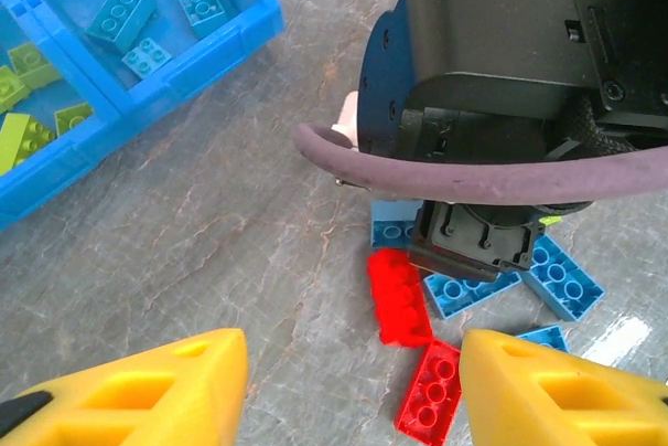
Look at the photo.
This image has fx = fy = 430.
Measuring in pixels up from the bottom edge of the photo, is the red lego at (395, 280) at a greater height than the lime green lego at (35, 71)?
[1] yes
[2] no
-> 2
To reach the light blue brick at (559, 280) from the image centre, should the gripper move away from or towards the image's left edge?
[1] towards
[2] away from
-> 2
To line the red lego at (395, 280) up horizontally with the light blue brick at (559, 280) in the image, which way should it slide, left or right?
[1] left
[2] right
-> 2
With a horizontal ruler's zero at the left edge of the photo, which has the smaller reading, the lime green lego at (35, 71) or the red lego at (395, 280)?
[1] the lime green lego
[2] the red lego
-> 1
